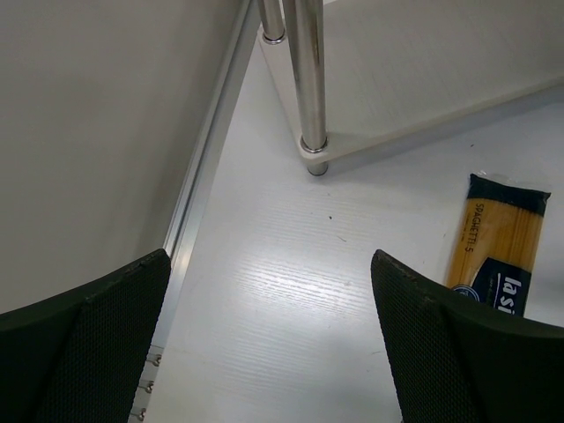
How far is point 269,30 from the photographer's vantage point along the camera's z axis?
15.88 inches

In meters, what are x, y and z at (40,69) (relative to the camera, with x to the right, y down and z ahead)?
(-0.194, -0.117, 0.274)

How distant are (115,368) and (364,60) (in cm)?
39.5

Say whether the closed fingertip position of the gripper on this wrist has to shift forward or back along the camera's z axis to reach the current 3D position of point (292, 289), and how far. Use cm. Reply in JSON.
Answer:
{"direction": "forward", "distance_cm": 24.5}

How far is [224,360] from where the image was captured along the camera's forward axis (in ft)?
1.25

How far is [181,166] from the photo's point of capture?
0.48m

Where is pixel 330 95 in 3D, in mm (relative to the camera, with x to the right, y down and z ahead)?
(54, -133, 386)

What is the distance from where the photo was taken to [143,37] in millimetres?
368

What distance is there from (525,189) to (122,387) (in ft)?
1.40

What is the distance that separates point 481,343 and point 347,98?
0.36 metres

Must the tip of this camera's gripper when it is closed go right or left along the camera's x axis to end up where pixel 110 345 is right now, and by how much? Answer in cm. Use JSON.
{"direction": "left", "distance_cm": 4.4}

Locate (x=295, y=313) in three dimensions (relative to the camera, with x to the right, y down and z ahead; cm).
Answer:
(1.5, 11.0, 38.6)

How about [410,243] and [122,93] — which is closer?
[122,93]

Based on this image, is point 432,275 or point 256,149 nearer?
point 432,275

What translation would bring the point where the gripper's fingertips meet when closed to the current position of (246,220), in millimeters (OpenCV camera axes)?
(-38, -9, 277)

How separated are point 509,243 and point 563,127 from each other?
175 mm

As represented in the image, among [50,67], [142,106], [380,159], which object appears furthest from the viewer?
[380,159]

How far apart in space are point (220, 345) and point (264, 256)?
11.1cm

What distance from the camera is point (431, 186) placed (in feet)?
1.34

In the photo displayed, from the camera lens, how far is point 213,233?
42.7 centimetres

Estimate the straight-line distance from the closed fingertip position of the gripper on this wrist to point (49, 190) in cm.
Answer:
25.2

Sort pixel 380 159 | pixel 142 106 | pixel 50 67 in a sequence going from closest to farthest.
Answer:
pixel 50 67, pixel 142 106, pixel 380 159

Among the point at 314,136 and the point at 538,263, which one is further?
the point at 538,263

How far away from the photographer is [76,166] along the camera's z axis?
1.052ft

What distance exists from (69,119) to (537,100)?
51.9cm

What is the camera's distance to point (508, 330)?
0.203 feet

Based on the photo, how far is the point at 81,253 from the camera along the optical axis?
0.35 metres
